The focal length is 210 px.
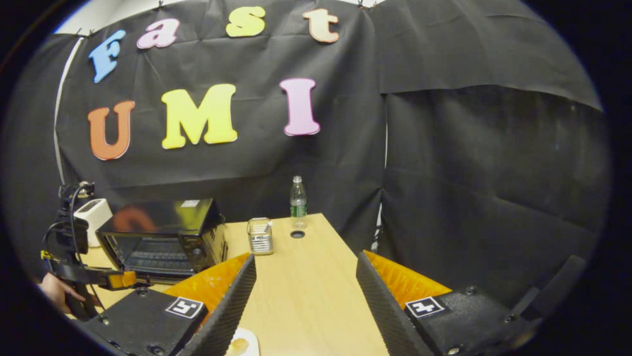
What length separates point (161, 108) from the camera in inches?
26.78

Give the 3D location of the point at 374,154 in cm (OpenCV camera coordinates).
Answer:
(31.1, -13.9, 104.6)

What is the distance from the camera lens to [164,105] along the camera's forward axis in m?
0.683

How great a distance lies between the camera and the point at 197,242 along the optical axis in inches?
15.35

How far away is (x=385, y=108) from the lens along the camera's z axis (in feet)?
3.244

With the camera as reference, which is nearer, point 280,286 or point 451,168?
point 280,286

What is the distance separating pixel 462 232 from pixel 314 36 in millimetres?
1235

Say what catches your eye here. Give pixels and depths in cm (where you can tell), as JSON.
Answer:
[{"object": "plastic bottle", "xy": [297, 202], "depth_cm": 77.8}, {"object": "small glass jar", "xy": [260, 236]}, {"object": "oven", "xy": [161, 239]}]

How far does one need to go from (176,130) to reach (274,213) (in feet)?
2.145

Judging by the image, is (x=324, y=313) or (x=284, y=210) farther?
(x=284, y=210)

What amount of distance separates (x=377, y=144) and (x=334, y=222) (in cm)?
53.1

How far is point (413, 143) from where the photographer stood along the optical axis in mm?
861

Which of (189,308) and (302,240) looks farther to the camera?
(302,240)

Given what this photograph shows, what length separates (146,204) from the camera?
49.7cm

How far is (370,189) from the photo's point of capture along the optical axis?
3.626 feet

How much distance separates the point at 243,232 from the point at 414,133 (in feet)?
2.873

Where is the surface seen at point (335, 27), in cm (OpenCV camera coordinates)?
(12.5, -93.1, 83.1)

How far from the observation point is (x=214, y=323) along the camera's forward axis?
58 mm
